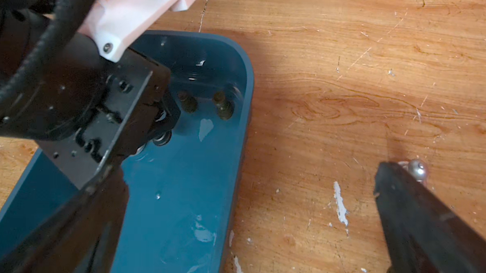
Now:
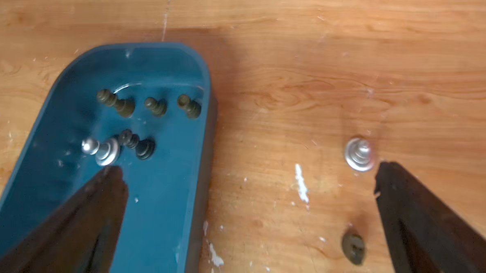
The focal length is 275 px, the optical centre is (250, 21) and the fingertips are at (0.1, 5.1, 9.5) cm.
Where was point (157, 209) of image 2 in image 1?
[181, 209]
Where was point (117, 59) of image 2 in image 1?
[151, 47]
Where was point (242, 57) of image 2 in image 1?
[279, 64]
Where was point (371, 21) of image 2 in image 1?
[418, 43]
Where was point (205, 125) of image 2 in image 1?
[247, 120]
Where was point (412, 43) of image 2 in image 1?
[465, 69]
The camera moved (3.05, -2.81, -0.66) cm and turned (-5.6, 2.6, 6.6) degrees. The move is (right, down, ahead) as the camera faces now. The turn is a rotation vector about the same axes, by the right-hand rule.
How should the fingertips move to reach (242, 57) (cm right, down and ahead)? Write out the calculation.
In image 1: (279, 64)
Lens distortion: small
Without the rotation = (279, 64) rotated by (5.6, -2.6, -6.6) degrees = (269, 34)
Disparity in x = 269 - 242 = 27 px
Pixels from centre = 269 - 250 = 19 px
Depth = (focal length · move right - pixels from centre · move ahead) / disparity = (275 · 3.05 - 19 · (-0.66)) / 27 = (838.75 - (-12.54)) / 27 = 851.29 / 27 = 31.5 cm
Right of the camera ≈ -0.8 cm
Down from the camera ≈ 3.8 cm
From the fingertips = (right, down, depth) - fingertips = (-0.8, 3.8, 31.5) - (0.1, 5.1, 9.5) = (-0.9, -1.3, 22.0) cm
Between the fingers? no
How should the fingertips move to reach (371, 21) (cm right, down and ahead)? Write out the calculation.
In image 1: (418, 43)
Lens distortion: small
Without the rotation = (418, 43) rotated by (5.6, -2.6, -6.6) degrees = (401, -2)
Disparity in x = 401 - 371 = 30 px
Pixels from centre = 401 - 250 = 151 px
Depth = (focal length · move right - pixels from centre · move ahead) / disparity = (275 · 3.05 - 151 · (-0.66)) / 30 = (838.75 - (-99.66)) / 30 = 938.41 / 30 = 31.3 cm
Right of the camera = (x - centre x) · depth / focal length = (371 - 250) · 31.3 / 275 = 13.8 cm
Down from the camera = (y - centre y) · depth / focal length = (21 - 21) · 31.3 / 275 = 0.0 cm
From the fingertips = (right, down, depth) - fingertips = (13.8, 0.0, 31.3) - (0.1, 5.1, 9.5) = (13.7, -5.1, 21.8) cm
Between the fingers? no
